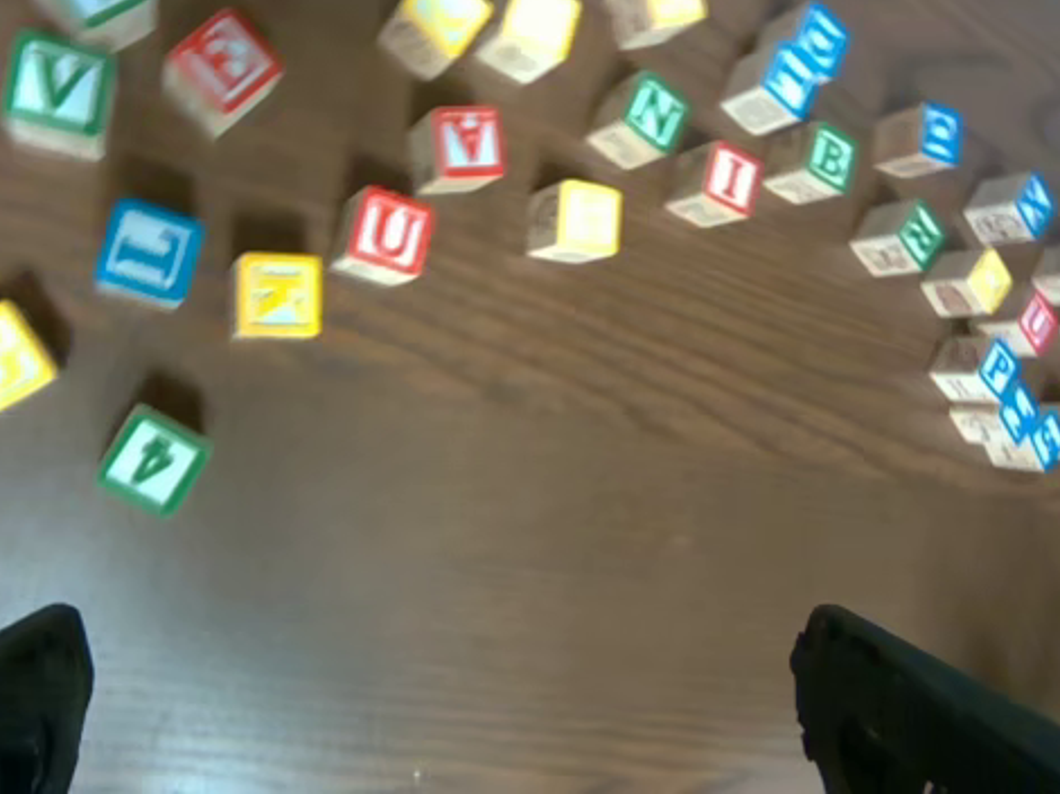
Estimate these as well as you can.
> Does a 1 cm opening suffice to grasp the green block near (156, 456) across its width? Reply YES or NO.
NO
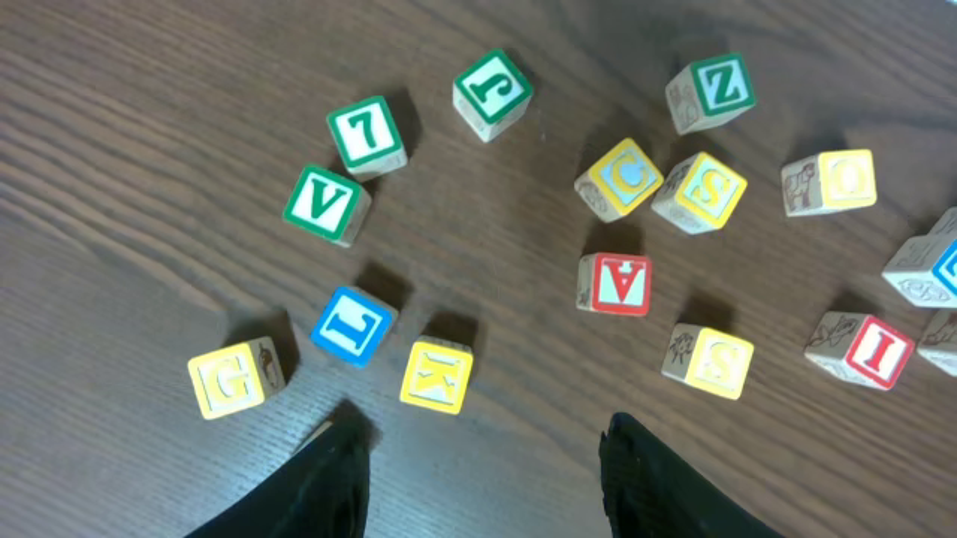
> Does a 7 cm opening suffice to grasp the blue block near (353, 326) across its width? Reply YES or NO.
YES
